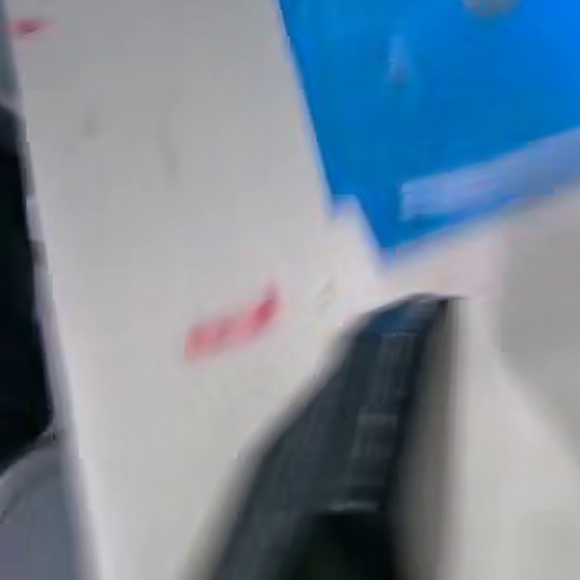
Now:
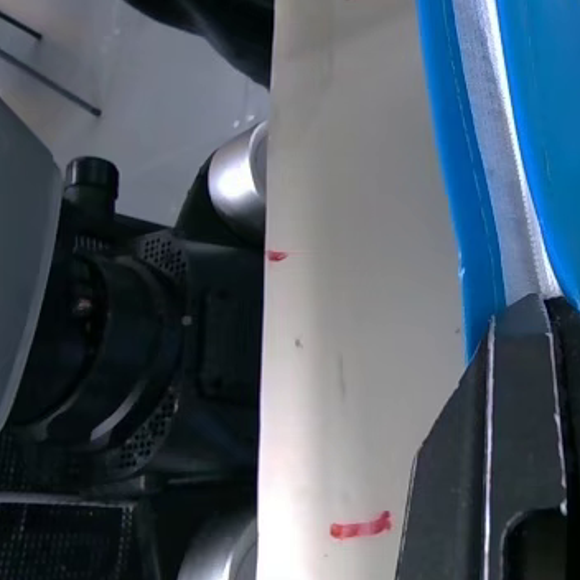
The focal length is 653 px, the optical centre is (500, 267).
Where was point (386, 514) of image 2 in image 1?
[272, 291]
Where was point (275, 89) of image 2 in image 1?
out of view
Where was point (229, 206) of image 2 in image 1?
out of view
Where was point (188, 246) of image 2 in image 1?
out of view
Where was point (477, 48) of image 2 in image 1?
out of view
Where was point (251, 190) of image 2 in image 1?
out of view
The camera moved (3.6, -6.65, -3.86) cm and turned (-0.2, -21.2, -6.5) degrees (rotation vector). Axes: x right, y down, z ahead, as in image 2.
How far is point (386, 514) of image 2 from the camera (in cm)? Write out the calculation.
Same point in image 1: (272, 291)
Lens distortion: small
With the camera's turn undone = (272, 291) rotated by (0.2, 21.2, 6.5) degrees = (521, 276)
Disparity in y = 276 − 514 = -238 px
Pixels from centre = 276 − 267 = 9 px
Depth = (focal length × move down − pixels from centre × move ahead) / disparity = (653 × (-6.65) − 9 × (-3.86)) / (-238) = (-4342.45 − (-34.74)) / (-238) = -4307.71 / (-238) = 18.1 cm
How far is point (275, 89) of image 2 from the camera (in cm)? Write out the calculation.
Same point in image 1: out of view, so can't triangulate
Depth ≈ 25.2 cm
